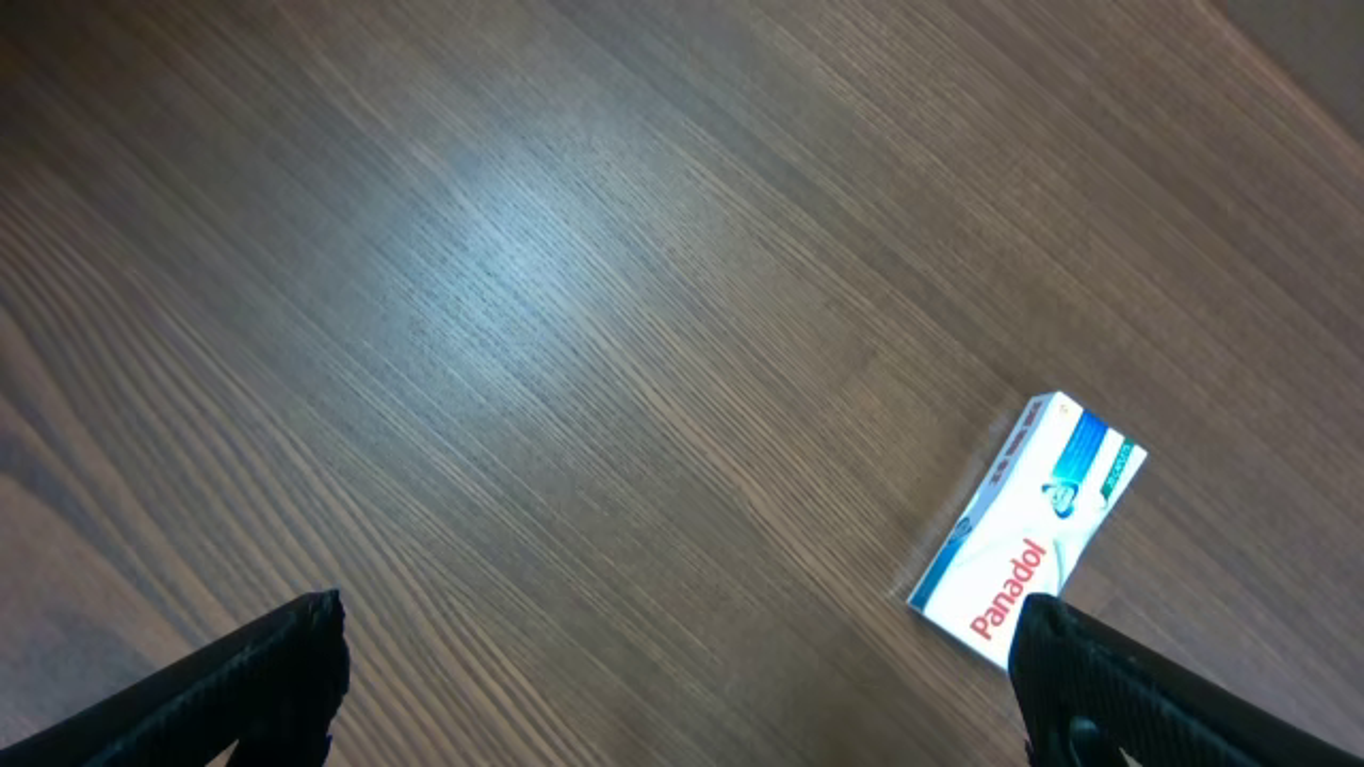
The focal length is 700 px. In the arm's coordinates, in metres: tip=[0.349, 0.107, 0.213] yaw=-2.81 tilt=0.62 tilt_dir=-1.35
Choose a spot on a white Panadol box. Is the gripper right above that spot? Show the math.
White Panadol box: pixel (1062, 469)
Going straight down, the gripper lands at: (640, 533)
Offset right in the image ≈ 0.188 m
Offset up in the image ≈ 0.029 m
Image right, in the arm's axes = (cos(yaw), sin(yaw)) = (cos(-2.81), sin(-2.81)) = (-0.946, -0.326)
Image up, in the arm's axes = (-sin(yaw), cos(yaw)) = (0.326, -0.946)
Move = offset right * image right + offset up * image up = 0.188 * (-0.946, -0.326) + 0.029 * (0.326, -0.946) = (-0.168, -0.089) m
Goal = tip + move = (0.349, 0.107) + (-0.168, -0.089) = (0.181, 0.018) m
Length of the move = sqrt((-0.168)^2 + (-0.089)^2) = 0.190 m
Lined up (within 0.02 m)? 0.190 >= 0.02, so no
